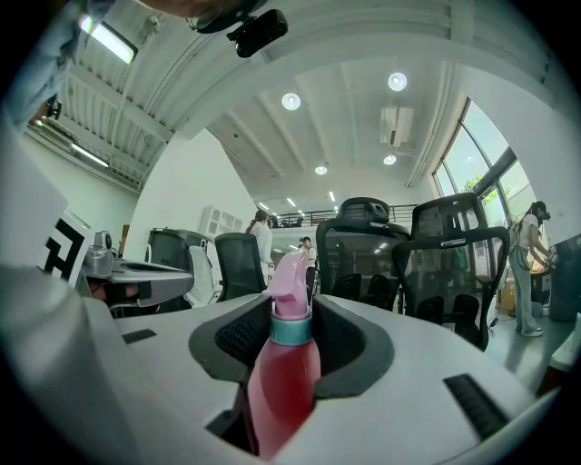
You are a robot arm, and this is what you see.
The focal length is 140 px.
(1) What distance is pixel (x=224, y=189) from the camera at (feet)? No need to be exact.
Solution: Maybe 10 feet.
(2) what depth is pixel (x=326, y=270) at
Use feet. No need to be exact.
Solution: Roughly 2 feet from the viewpoint.
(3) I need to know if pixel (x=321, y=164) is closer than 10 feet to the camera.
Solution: Nope.
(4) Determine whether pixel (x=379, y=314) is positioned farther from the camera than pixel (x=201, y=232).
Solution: Nope.
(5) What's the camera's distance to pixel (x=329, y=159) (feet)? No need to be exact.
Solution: 17 feet.
